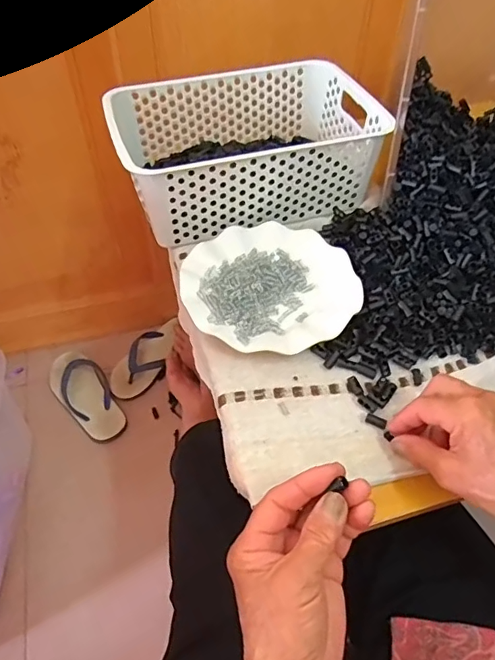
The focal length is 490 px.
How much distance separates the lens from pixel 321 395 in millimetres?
453

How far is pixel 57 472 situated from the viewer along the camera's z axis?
2.947 ft

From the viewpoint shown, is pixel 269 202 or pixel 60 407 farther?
pixel 60 407

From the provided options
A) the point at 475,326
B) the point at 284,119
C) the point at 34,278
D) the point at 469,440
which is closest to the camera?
the point at 469,440

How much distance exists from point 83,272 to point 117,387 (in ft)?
0.79

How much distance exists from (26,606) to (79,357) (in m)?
0.47

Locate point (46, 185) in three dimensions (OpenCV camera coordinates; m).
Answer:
(-0.337, -0.242, 0.824)

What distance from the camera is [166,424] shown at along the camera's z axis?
0.97 m

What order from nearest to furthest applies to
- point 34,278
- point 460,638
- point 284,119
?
point 460,638 < point 284,119 < point 34,278

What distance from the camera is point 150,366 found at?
40.59 inches

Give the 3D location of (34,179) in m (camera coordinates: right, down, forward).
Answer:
(-0.349, -0.246, 0.804)

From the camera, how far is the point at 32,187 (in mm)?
815

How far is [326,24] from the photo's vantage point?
2.407 ft

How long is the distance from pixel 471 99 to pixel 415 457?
0.72 meters

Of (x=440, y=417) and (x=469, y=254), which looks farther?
(x=469, y=254)

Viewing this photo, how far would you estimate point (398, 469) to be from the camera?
1.331ft

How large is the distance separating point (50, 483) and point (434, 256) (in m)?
0.75

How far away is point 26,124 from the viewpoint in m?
0.73

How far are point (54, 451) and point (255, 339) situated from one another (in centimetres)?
61.4

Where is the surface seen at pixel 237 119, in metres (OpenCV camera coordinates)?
(-0.013, -0.290, 0.673)

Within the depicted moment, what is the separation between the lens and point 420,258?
1.763 feet

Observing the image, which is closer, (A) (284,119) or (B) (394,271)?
(B) (394,271)

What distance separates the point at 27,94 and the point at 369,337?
0.60 m
